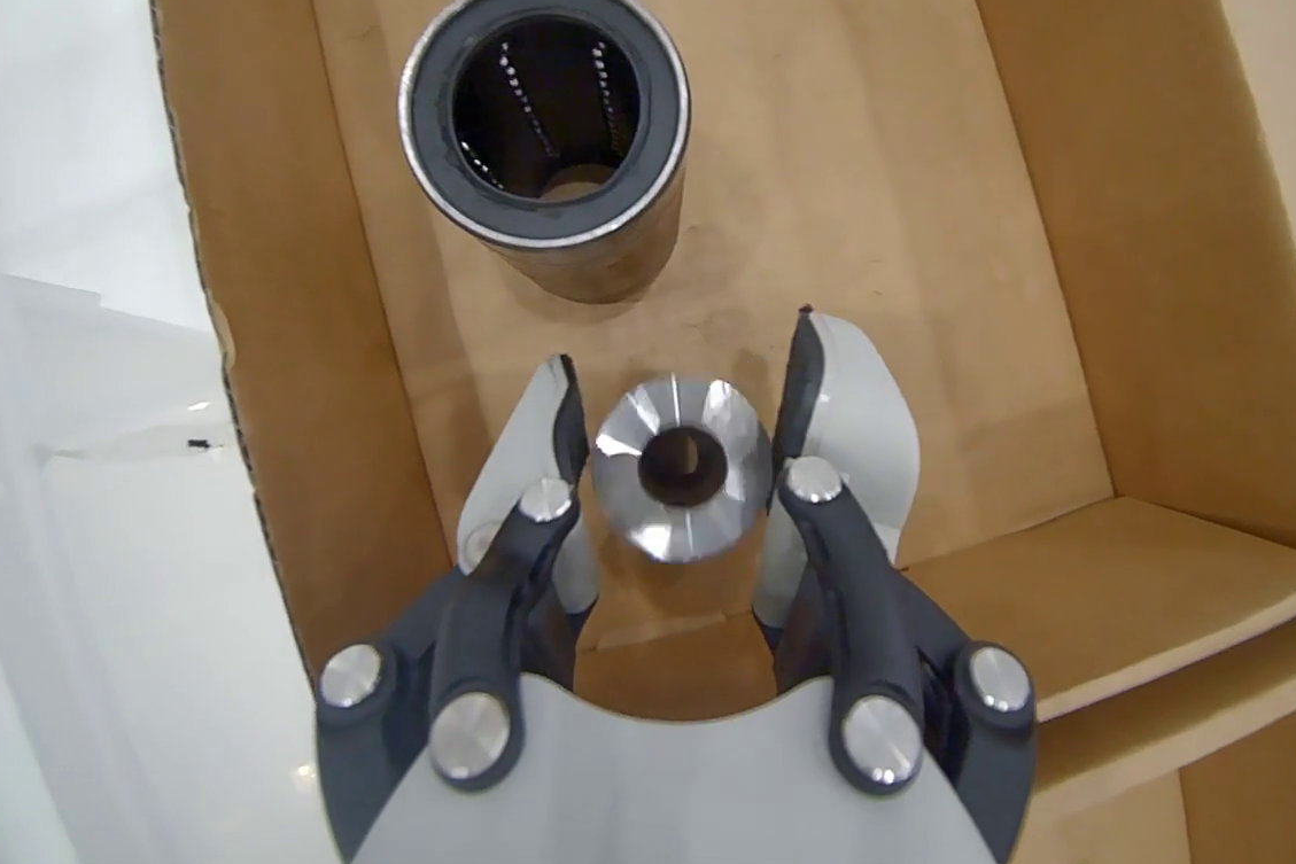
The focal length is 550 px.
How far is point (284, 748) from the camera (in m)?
0.16
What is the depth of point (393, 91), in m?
0.16
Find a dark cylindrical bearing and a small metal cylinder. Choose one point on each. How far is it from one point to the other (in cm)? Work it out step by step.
Dark cylindrical bearing: pixel (543, 96), depth ≈ 11.9 cm
Small metal cylinder: pixel (681, 462), depth ≈ 11.2 cm
Gap across the image ≈ 8.4 cm
Depth gap = 11.9 - 11.2 = 0.7 cm
Total distance = sqrt(gap across the image^2 + depth gap^2) = sqrt(8.4^2 + 0.7^2) = 8.4 cm
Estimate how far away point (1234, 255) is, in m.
0.12
